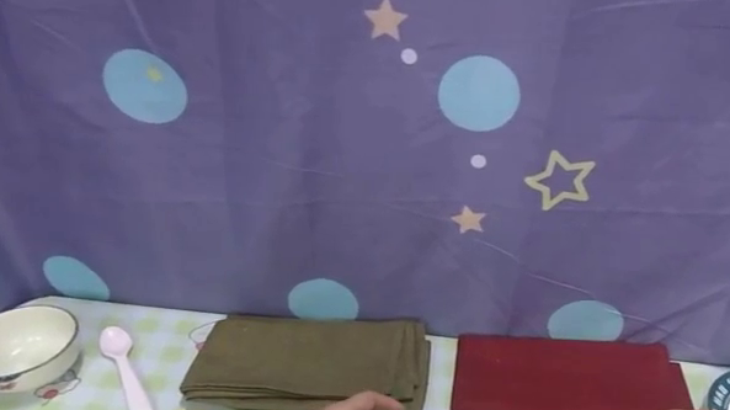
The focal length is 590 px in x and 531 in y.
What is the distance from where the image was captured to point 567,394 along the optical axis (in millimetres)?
572

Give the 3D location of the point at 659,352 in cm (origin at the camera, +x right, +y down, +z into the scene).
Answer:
(33.1, 18.2, 61.4)

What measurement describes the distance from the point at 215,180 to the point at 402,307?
0.844 feet

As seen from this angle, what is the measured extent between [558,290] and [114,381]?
49.4 centimetres

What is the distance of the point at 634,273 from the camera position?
0.60m

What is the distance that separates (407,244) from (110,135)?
31.5cm

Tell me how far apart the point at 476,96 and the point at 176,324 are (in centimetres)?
45.8

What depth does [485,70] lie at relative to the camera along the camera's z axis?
1.694 feet

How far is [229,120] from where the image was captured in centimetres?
58.4

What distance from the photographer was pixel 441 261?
641 millimetres

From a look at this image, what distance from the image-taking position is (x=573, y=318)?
2.111ft

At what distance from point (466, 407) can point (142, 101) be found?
0.45 meters

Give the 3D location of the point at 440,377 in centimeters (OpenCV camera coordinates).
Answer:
(8.4, 21.4, 62.9)

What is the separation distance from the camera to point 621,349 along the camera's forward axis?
2.038ft

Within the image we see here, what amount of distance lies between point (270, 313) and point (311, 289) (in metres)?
0.07

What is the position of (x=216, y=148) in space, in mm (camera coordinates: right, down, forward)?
(-143, -58, 603)

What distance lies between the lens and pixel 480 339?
670 millimetres

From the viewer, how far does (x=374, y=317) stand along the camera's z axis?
27.19 inches
